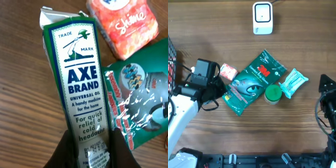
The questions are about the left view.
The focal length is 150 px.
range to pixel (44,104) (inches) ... 7.2
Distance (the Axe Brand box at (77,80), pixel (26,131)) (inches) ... 5.6
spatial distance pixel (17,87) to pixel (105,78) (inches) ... 3.9
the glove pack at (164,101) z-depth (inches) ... 7.8
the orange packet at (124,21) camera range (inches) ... 6.1
